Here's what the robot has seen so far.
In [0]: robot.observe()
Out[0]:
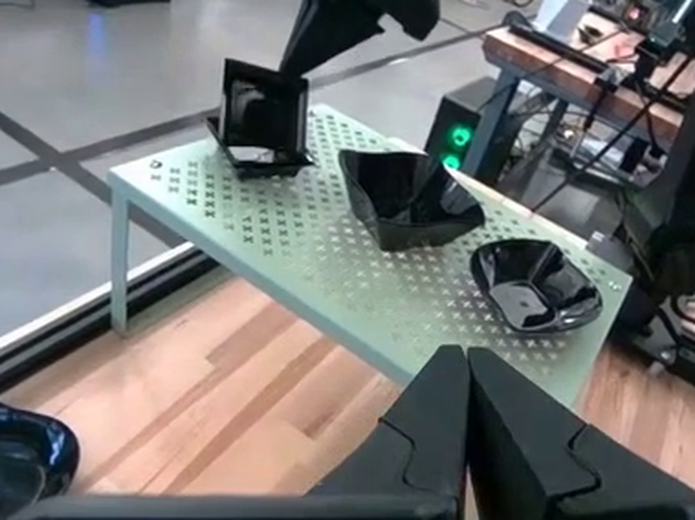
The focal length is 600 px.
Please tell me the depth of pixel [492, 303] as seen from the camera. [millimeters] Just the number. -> 374
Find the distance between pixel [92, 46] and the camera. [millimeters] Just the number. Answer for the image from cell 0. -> 3003
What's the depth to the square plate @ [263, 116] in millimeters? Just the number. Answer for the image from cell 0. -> 450
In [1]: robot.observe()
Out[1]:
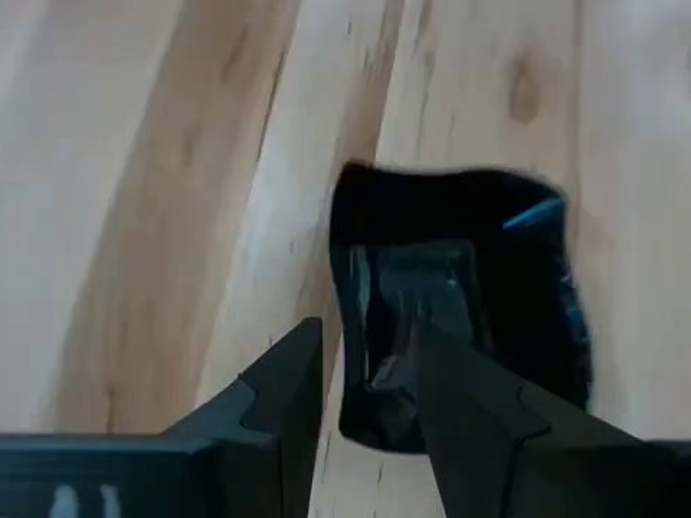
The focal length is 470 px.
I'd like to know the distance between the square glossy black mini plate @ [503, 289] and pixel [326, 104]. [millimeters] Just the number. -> 104
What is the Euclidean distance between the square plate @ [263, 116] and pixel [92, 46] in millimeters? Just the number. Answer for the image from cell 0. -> 2940
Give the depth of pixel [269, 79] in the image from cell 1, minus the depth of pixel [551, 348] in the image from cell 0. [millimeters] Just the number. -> -173
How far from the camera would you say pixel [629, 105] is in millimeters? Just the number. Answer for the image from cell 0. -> 1527
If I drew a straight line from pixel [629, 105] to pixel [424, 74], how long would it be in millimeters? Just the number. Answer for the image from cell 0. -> 2444
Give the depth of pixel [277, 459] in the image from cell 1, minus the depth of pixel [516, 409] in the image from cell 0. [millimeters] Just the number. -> -24
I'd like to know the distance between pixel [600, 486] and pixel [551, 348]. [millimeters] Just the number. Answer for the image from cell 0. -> 328
